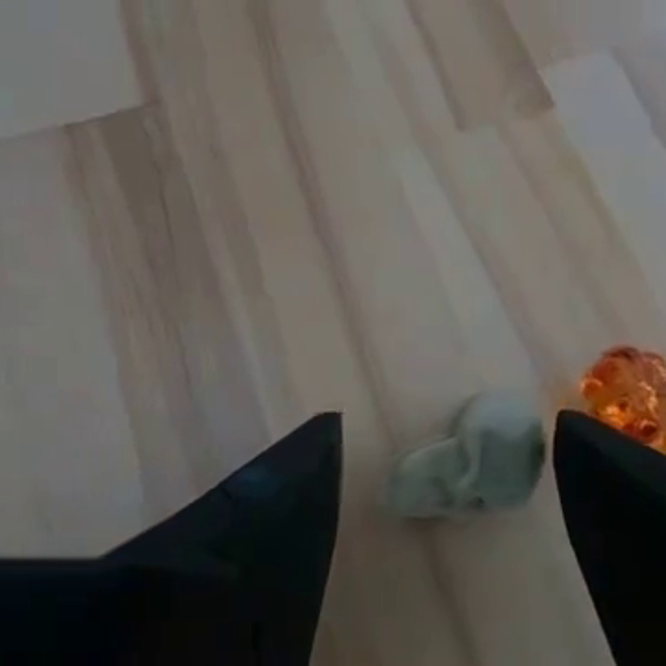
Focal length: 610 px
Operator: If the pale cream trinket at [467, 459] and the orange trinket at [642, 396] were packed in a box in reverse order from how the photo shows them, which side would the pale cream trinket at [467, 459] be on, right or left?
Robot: Right.
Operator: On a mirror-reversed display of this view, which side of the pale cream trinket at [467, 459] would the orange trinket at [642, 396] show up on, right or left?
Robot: Left.
